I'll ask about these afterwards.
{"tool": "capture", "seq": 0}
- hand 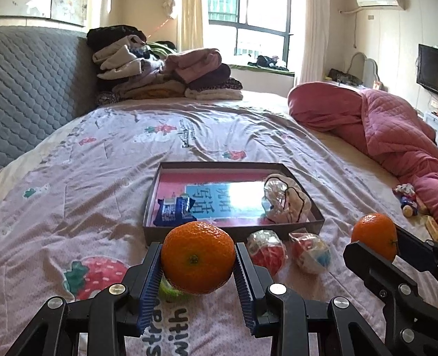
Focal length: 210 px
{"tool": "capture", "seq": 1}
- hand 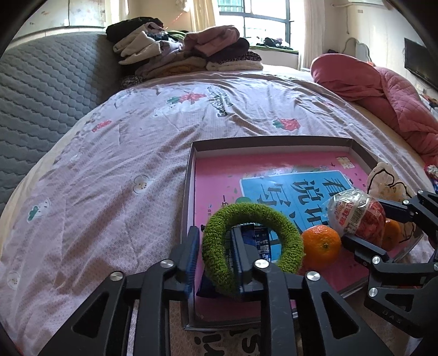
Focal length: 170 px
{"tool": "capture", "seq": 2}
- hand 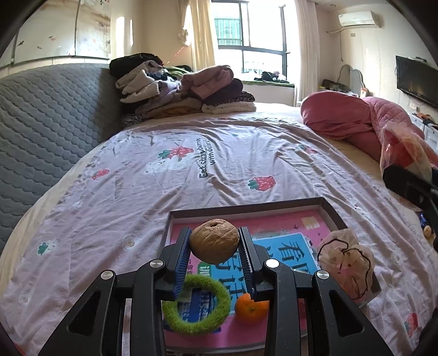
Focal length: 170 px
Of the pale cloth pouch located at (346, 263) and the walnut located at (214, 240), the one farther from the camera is the pale cloth pouch.
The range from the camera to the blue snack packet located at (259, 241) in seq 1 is 127 mm.
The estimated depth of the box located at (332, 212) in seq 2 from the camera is 260 mm.
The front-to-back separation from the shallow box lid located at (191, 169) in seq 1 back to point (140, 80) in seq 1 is 669 mm.
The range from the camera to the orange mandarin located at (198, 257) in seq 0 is 96 mm.
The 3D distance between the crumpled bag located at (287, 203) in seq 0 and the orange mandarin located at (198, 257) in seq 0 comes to 308 mm.
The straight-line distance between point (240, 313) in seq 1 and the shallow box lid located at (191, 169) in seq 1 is 166 mm.
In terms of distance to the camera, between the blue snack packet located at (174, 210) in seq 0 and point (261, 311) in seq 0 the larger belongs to the blue snack packet located at (174, 210) in seq 0.
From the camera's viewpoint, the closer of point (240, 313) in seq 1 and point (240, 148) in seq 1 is point (240, 313) in seq 1.
